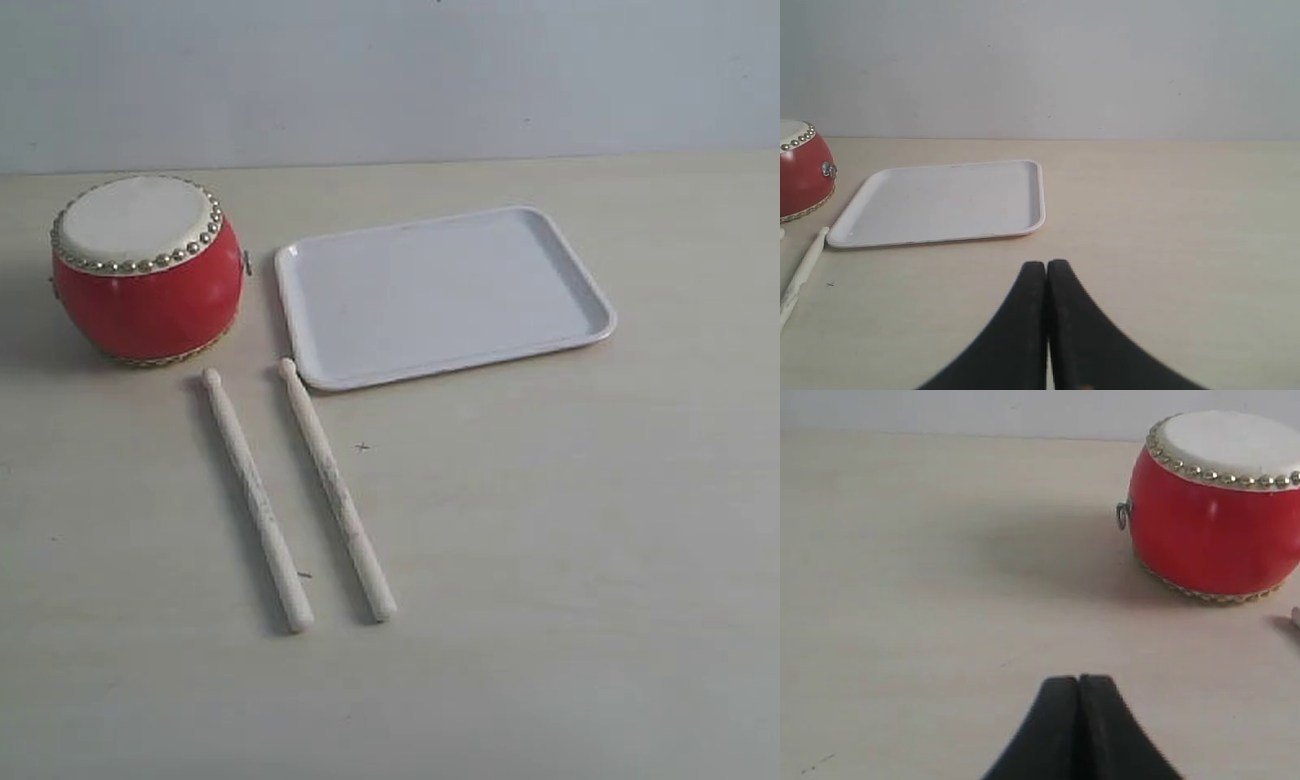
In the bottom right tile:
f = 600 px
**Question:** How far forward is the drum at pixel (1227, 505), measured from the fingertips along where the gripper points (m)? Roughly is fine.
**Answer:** 0.27 meters.

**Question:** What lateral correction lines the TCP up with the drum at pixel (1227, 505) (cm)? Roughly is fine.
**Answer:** Right 10 centimeters.

